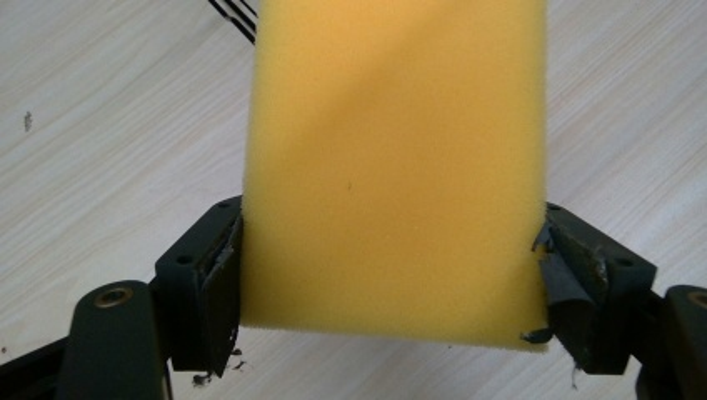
point (182,224) distance from lens: 220mm
point (412,367) distance to camera: 185mm
distance from point (20,267) to point (597,152): 353mm
point (597,152) camera distance: 202mm
closer to camera (point (20,267) vs point (235,270)): Point (235,270)
depth at point (59,299): 216mm
point (616,70) camera depth: 214mm
